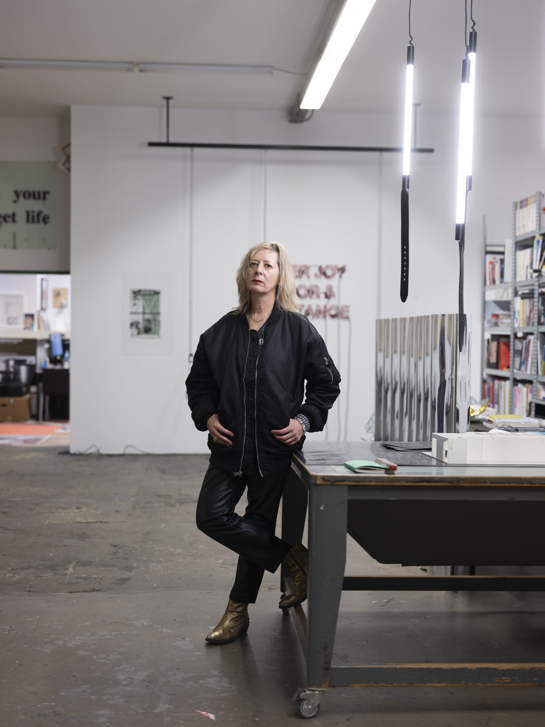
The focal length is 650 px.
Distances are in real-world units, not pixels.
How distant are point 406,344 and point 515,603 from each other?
1.31 m

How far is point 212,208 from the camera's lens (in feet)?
22.4

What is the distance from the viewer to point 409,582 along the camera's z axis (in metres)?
2.64

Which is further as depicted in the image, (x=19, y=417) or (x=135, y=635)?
(x=19, y=417)

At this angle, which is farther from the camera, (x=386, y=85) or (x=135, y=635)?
(x=386, y=85)

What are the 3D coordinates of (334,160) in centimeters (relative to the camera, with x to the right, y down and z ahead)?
(66, -215, 689)

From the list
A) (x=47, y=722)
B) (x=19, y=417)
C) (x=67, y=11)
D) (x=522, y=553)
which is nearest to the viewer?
(x=47, y=722)

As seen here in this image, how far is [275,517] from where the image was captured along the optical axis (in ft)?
8.40

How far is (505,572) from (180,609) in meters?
1.70

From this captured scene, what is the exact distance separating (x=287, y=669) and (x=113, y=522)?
7.41 feet

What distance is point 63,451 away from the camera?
6.97 meters

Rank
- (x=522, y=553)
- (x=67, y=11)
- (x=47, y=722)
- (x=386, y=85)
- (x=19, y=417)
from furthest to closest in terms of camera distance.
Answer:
(x=19, y=417) → (x=386, y=85) → (x=67, y=11) → (x=522, y=553) → (x=47, y=722)

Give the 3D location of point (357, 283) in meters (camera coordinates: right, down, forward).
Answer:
(0.91, -0.85, 6.95)

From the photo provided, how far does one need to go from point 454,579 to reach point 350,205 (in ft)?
16.4

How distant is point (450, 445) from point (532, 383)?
3.71 meters

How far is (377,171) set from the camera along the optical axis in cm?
691

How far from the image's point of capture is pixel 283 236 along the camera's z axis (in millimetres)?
6898

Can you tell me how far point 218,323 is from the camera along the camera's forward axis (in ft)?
8.28

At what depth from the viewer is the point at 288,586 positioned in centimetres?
268

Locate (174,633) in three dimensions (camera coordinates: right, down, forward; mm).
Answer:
(-393, 1087, 2611)

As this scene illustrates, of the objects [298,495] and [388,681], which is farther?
[298,495]

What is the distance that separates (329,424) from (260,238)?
211cm

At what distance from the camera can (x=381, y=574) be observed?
3309 mm
